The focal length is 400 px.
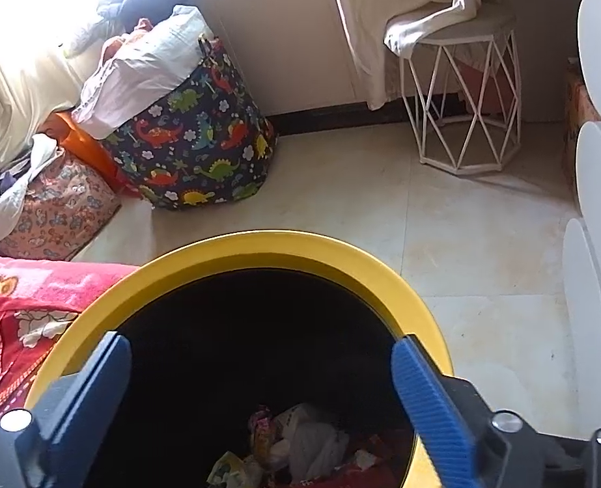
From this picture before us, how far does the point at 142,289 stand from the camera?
288mm

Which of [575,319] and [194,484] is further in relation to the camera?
[575,319]

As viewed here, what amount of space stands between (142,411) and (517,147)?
119.7cm

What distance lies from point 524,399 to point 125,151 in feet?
4.12

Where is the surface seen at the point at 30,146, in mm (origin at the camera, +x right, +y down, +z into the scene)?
(-1121, -408, 1358)

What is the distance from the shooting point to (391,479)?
0.998 feet

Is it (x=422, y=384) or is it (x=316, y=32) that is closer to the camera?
(x=422, y=384)

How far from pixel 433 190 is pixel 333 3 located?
2.199ft

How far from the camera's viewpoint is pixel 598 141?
44.6cm

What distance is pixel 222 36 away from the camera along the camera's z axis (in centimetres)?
127.0

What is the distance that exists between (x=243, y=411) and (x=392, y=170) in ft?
3.18

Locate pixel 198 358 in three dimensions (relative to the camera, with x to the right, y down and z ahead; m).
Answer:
(-0.086, 0.100, 0.327)

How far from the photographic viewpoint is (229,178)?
1256mm

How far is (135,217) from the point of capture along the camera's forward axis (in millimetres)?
1468

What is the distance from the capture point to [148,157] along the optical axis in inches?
45.93

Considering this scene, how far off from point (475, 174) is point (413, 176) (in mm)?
191

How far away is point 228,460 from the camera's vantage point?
34.4 centimetres

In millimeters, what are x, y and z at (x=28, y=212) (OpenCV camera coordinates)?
(-984, -112, 1210)

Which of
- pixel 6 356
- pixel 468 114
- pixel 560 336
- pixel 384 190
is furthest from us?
pixel 468 114

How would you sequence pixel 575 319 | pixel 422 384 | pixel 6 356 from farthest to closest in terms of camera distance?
pixel 575 319 > pixel 6 356 > pixel 422 384

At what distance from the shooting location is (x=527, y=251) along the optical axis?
2.715ft

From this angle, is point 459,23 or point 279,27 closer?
point 459,23

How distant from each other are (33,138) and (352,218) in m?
1.34
